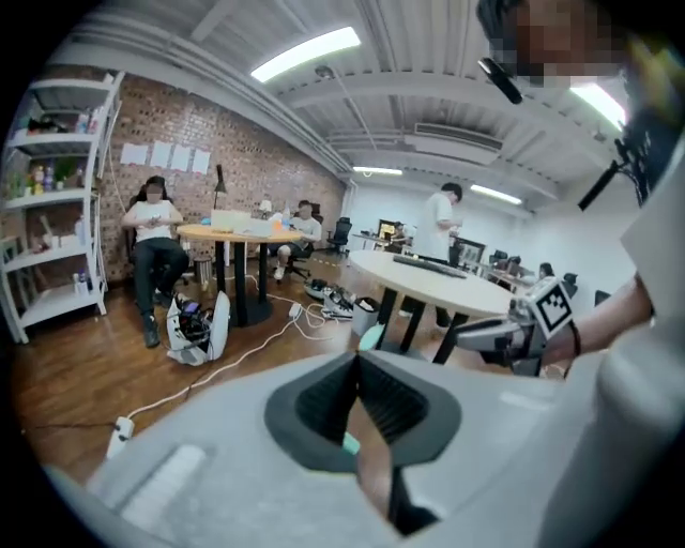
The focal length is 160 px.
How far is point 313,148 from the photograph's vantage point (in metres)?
3.01

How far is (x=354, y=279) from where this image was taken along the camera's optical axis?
9.342 feet

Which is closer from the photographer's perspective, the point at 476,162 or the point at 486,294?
the point at 486,294

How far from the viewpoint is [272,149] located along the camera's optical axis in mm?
2262

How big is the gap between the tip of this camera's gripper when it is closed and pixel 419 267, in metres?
0.82

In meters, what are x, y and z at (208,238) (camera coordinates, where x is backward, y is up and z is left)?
(-0.695, 0.179, 0.762)

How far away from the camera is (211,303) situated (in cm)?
124.4

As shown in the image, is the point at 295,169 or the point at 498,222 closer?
the point at 295,169

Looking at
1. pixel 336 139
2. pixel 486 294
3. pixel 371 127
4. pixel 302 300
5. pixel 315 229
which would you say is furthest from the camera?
pixel 336 139

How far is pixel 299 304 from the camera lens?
61.49 inches

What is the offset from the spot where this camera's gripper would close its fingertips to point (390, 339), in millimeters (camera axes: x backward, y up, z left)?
(-1231, -551, -345)

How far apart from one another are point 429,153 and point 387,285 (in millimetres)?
3279

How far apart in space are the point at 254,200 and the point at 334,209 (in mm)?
2819

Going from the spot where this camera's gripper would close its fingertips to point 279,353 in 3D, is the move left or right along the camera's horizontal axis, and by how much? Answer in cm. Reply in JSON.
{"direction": "left", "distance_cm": 47.5}

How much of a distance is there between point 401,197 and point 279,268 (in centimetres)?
400.2

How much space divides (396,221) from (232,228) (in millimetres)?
4510

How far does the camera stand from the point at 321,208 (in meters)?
4.21

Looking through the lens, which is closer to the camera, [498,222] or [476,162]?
[476,162]

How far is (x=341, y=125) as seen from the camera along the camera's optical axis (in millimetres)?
2516

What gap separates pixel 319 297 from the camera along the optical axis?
1749 mm

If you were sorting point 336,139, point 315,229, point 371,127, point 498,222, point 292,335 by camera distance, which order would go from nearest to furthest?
point 292,335, point 315,229, point 371,127, point 336,139, point 498,222

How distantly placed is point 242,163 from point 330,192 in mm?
2725

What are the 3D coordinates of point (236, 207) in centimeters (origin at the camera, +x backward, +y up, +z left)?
(-208.4, 99.0, 175.1)

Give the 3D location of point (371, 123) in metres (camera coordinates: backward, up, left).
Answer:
(-2.296, 2.671, -0.392)

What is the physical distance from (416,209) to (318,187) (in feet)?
9.11

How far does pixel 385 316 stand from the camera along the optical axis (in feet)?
2.85

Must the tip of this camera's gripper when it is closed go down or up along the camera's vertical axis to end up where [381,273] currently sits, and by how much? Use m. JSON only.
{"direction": "up", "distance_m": 0.046}
